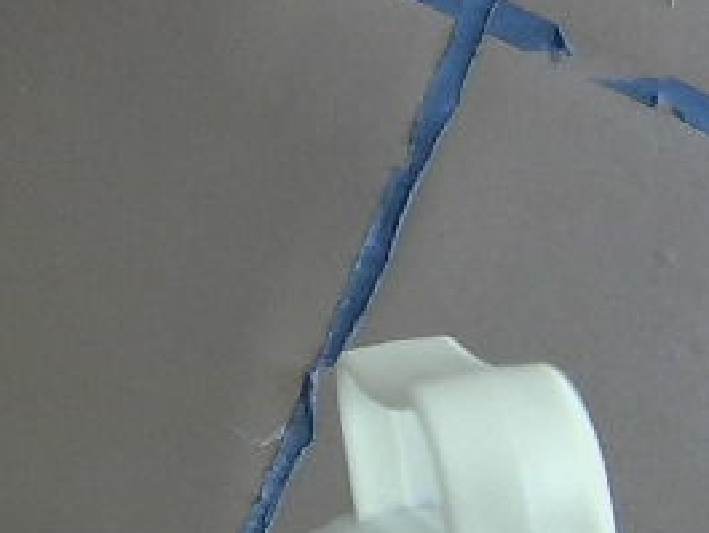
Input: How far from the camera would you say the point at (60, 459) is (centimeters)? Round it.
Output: Looks like 32 cm.
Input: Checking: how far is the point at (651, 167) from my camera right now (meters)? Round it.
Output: Roughly 0.36 m.
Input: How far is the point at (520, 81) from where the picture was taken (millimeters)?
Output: The camera is 348 mm from the point at (520, 81).
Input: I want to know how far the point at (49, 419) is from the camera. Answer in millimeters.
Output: Roughly 322 mm from the viewpoint.
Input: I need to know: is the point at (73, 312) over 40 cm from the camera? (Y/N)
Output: N
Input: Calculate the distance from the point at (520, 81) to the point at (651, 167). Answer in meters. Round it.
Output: They're about 0.05 m apart.
